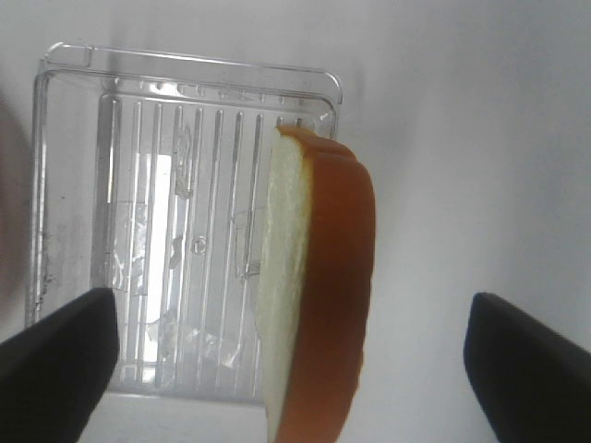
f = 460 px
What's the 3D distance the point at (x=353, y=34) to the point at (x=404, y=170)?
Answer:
About 3.0 inches
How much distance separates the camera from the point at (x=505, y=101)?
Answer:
About 9.5 inches
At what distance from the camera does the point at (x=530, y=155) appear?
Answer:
About 9.7 inches
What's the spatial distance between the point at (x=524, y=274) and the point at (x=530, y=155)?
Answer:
About 2.6 inches
